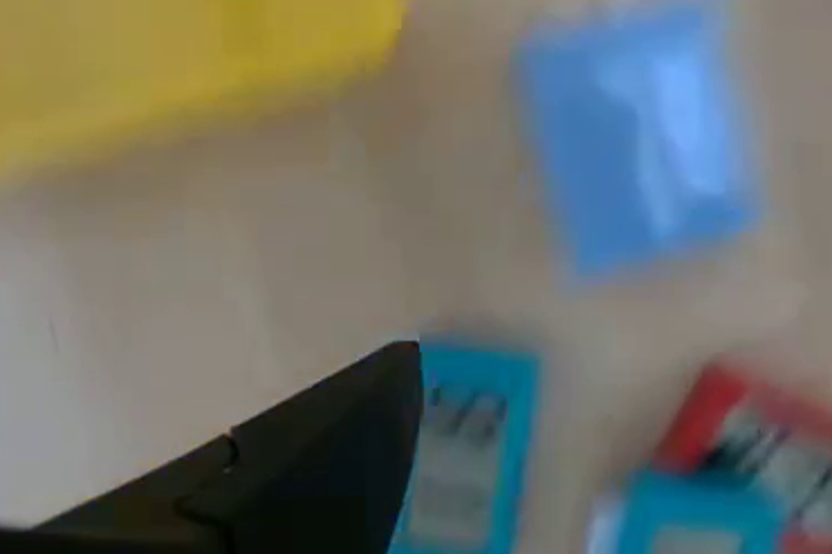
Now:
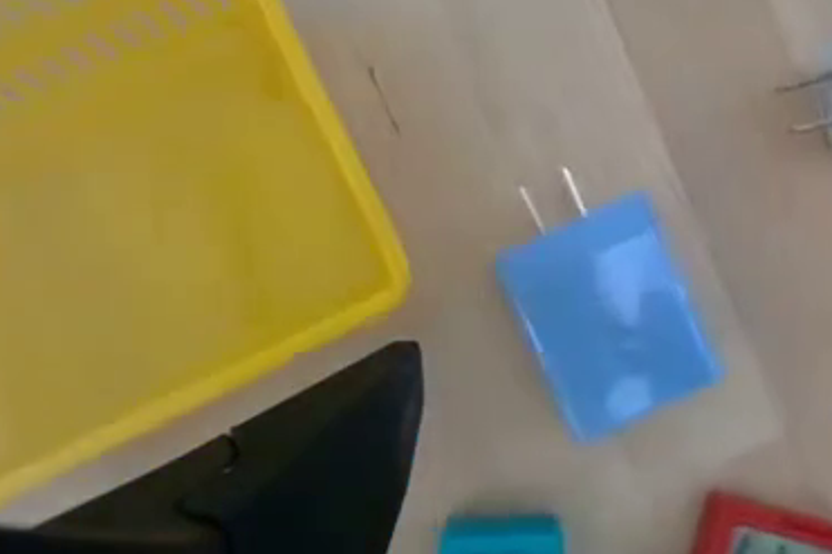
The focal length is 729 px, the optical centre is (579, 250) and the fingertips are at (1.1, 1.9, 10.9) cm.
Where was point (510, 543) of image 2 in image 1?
[482, 376]
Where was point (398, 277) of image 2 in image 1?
[392, 16]
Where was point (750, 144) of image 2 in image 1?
out of view
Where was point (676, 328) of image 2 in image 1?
[708, 162]
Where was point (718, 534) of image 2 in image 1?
[711, 405]
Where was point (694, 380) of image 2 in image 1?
[715, 228]
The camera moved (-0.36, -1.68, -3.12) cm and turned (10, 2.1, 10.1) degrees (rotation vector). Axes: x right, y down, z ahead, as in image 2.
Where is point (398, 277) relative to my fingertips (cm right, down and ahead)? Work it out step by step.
Match in image 1: (392, 16)
Lens distortion: small
Corrected for the turn = (392, 16) rotated by (-10, -2.1, -10.1) degrees = (344, 185)
Parallax in y = 185 - 277 = -92 px
Pixels from centre = 185 - 250 = -65 px
Depth = (focal length * move down - pixels from centre * move ahead) / parallax = (729 * (-1.68) - (-65) * (-3.12)) / (-92) = (-1224.72 - 202.8) / (-92) = -1427.52 / (-92) = 15.5 cm
Right of the camera = (x - centre x) * depth / focal length = (398 - 579) * 15.5 / 729 = -3.8 cm
Down from the camera = (y - centre y) * depth / focal length = (277 - 250) * 15.5 / 729 = 0.6 cm
Offset = (right, down, depth) - fingertips = (-3.8, 0.6, 15.5) - (1.1, 1.9, 10.9) = (-4.9, -1.3, 4.6) cm
If I closed now, would that point be between the fingertips? no
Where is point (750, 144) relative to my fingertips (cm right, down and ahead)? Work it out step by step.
Match in image 1: out of view, so can't triangulate
Depth: about 22.4 cm
Right of the camera = (x - centre x) * depth / focal length = (750 - 579) * 22.4 / 729 = 5.3 cm
Down from the camera = (y - centre y) * depth / focal length = (144 - 250) * 22.4 / 729 = -3.3 cm
Offset = (right, down, depth) - fingertips = (5.3, -3.3, 22.4) - (1.1, 1.9, 10.9) = (4.2, -5.2, 11.5) cm
If I closed now, would that point be between the fingertips? no
